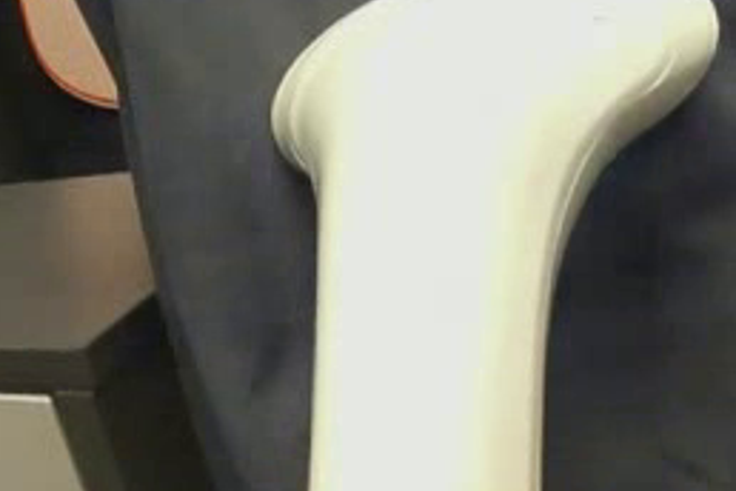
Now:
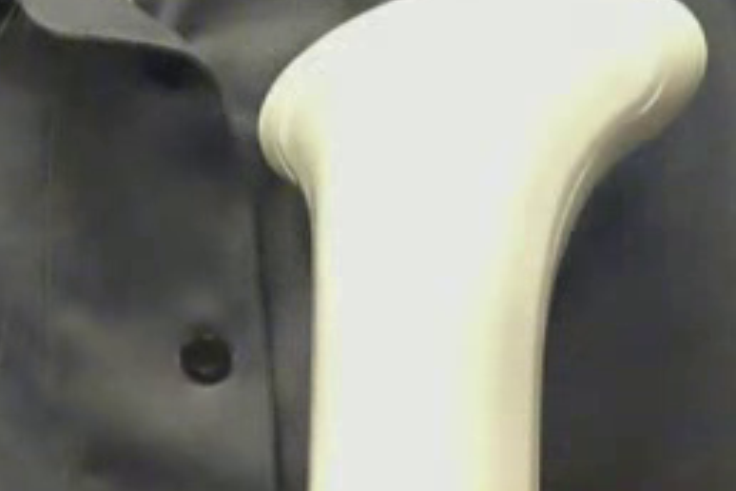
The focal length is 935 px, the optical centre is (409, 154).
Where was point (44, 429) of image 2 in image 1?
out of view
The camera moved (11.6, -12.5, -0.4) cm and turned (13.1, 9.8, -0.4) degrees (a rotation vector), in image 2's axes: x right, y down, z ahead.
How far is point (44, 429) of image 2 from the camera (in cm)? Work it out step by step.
In image 1: out of view, so can't triangulate
Estimated depth ≈ 25.8 cm
